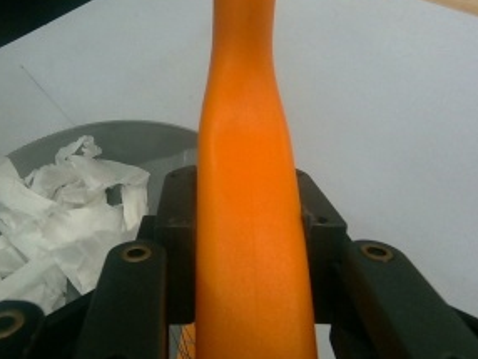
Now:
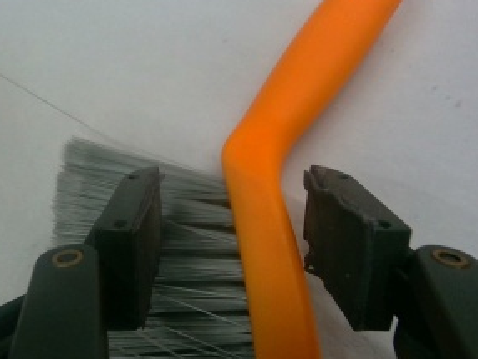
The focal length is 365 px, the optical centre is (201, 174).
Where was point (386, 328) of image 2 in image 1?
on the gripper
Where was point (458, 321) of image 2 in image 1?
on the gripper
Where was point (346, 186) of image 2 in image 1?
on the gripper
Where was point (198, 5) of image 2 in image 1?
out of view
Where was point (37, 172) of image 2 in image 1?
out of view
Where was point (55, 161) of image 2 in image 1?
out of view
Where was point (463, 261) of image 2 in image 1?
on the gripper
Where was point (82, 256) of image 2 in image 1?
on the gripper
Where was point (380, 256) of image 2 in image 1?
on the gripper
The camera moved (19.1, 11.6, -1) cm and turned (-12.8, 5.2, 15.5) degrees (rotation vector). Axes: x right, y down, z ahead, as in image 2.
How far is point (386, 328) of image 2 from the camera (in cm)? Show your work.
Match in image 1: it moves with the camera, so can't triangulate
Estimated depth ≈ 7.2 cm
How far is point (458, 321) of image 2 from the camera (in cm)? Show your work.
Match in image 1: it moves with the camera, so can't triangulate
Estimated depth ≈ 5.1 cm
